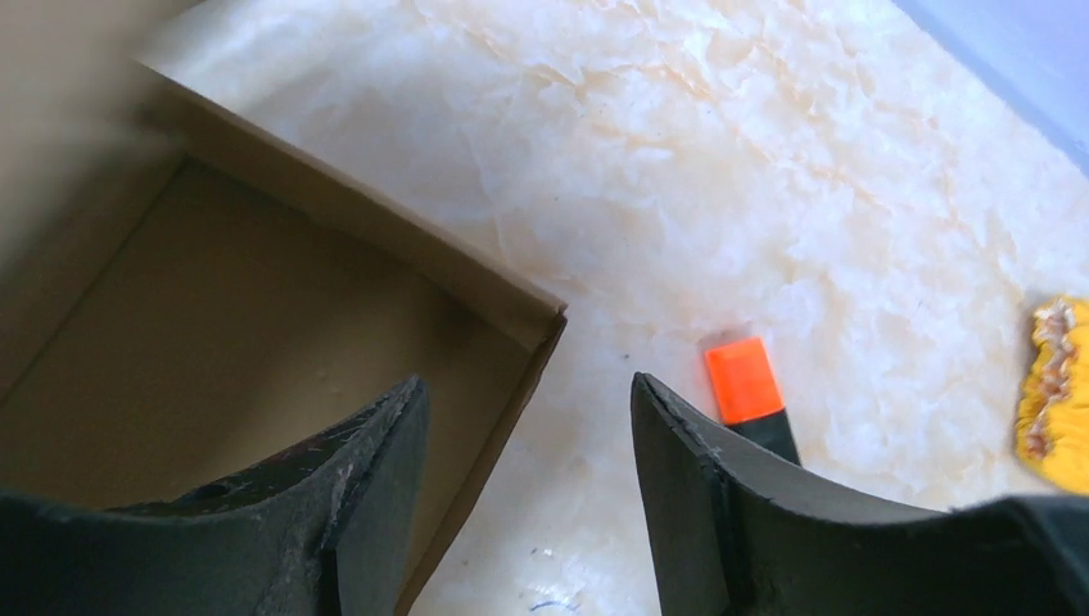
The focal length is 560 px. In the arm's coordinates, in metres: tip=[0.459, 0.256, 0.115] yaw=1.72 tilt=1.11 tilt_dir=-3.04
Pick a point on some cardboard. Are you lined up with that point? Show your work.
Cardboard: at (233, 291)
Spot straight below the gripper: (512, 410)
Offset right in the image ≈ -0.121 m
Offset up in the image ≈ 0.049 m
Image right, in the arm's axes = (cos(yaw), sin(yaw)) = (cos(1.72), sin(1.72)) = (-0.149, 0.989)
Image up, in the arm's axes = (-sin(yaw), cos(yaw)) = (-0.989, -0.149)
Move = offset right · image right + offset up · image up = -0.121 · (-0.149, 0.989) + 0.049 · (-0.989, -0.149) = (-0.030, -0.127) m
Goal = tip + move = (0.459, 0.256) + (-0.030, -0.127) = (0.429, 0.129) m
Length of the move = √((-0.030)² + (-0.127)²) = 0.130 m
Lined up (within 0.02 m)? 0.130 ≥ 0.02, so no
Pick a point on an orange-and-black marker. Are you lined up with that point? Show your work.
Orange-and-black marker: at (739, 366)
Spot straight below the gripper: (512, 410)
Offset right in the image ≈ 0.095 m
Offset up in the image ≈ 0.018 m
Image right, in the arm's axes = (cos(yaw), sin(yaw)) = (cos(1.72), sin(1.72)) = (-0.149, 0.989)
Image up, in the arm's axes = (-sin(yaw), cos(yaw)) = (-0.989, -0.149)
Move = offset right · image right + offset up · image up = 0.095 · (-0.149, 0.989) + 0.018 · (-0.989, -0.149) = (-0.032, 0.091) m
Goal = tip + move = (0.459, 0.256) + (-0.032, 0.091) = (0.427, 0.347) m
Length of the move = √((-0.032)² + 0.091²) = 0.096 m
Lined up (within 0.02 m)? 0.096 ≥ 0.02, so no
